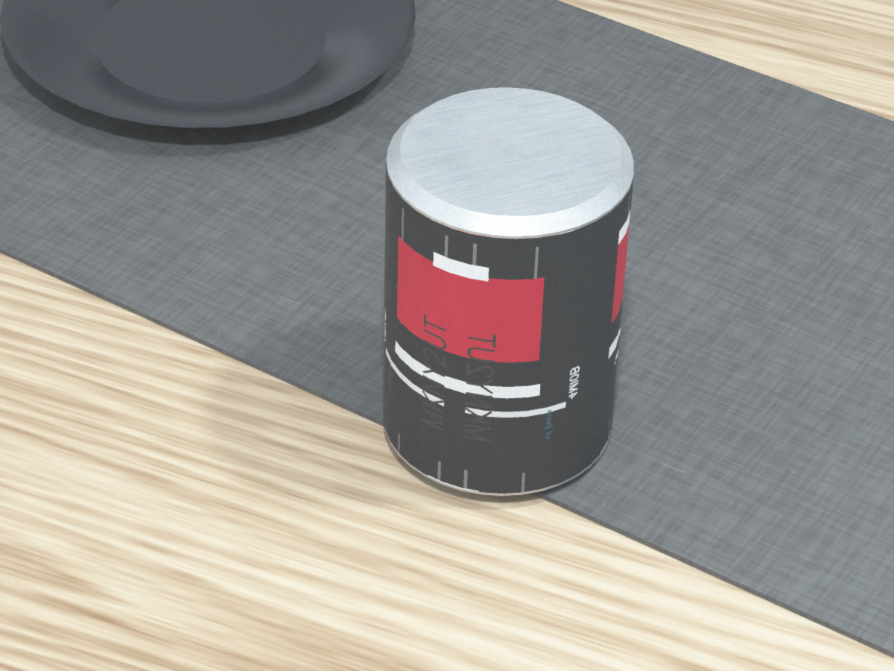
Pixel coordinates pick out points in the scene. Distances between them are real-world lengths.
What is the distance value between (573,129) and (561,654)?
15.7 centimetres

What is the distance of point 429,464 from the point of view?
80.0 centimetres

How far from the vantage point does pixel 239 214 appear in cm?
91.5

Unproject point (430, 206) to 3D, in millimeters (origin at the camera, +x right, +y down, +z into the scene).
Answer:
(-5, -37, 741)

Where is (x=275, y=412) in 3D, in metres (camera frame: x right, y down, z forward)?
(-0.056, 0.025, 0.836)

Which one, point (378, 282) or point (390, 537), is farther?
point (378, 282)

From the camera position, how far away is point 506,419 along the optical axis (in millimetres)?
778

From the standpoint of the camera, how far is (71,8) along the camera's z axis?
99.9cm

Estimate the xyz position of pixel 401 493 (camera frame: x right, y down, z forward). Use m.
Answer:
(-0.014, 0.050, 0.807)

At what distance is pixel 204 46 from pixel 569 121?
0.852 feet

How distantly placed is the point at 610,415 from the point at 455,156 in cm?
10.8

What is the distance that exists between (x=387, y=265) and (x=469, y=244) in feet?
0.151

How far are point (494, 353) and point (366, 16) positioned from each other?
27.2 centimetres

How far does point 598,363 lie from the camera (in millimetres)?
783

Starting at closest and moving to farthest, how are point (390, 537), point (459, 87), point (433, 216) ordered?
point (433, 216), point (390, 537), point (459, 87)

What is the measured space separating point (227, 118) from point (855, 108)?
0.789 feet

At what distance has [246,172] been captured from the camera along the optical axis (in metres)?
0.934

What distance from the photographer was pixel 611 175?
2.464ft

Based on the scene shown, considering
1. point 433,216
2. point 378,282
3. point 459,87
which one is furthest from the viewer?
point 459,87

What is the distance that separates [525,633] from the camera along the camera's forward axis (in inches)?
29.99

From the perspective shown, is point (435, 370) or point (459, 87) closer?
point (435, 370)

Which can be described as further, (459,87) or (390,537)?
(459,87)

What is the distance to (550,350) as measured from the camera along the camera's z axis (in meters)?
0.764
